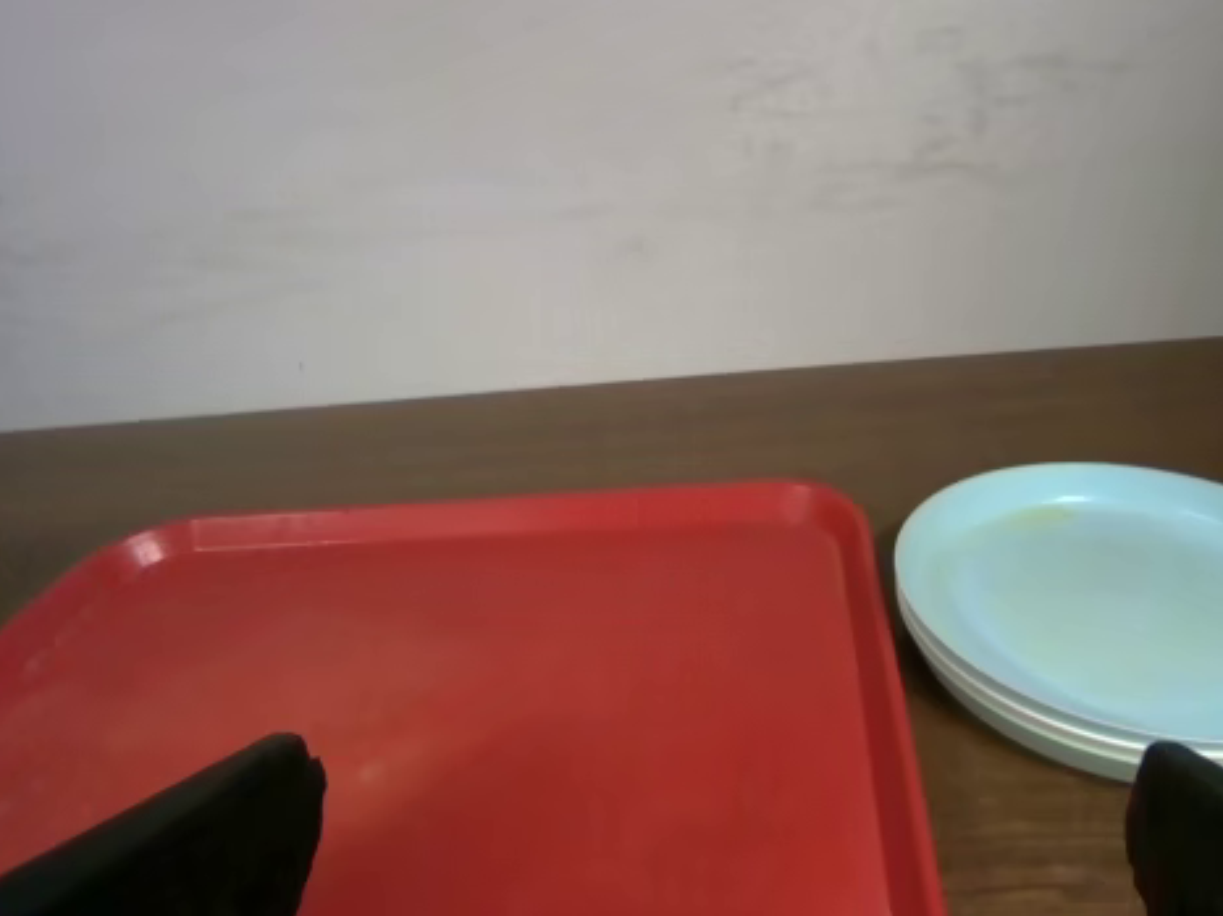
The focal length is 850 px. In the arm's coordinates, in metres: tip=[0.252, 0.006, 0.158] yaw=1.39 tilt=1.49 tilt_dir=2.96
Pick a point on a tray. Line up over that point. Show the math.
Tray: pixel (578, 673)
Where the gripper would land: below the picture
Offset right in the picture ≈ -0.077 m
Offset up in the picture ≈ 0.205 m
Picture right, in the arm's axes = (cos(yaw), sin(yaw)) = (cos(1.39), sin(1.39)) = (0.180, 0.984)
Picture up, in the arm's axes = (-sin(yaw), cos(yaw)) = (-0.984, 0.180)
Move = offset right × picture right + offset up × picture up = -0.077 × (0.180, 0.984) + 0.205 × (-0.984, 0.180) = (-0.216, -0.039) m
Goal = tip + move = (0.252, 0.006) + (-0.216, -0.039) = (0.036, -0.033) m
Length of the move = √((-0.216)² + (-0.039)²) = 0.219 m
Lined up to begin with (within 0.02 m)? 0.219 ≥ 0.02, so no
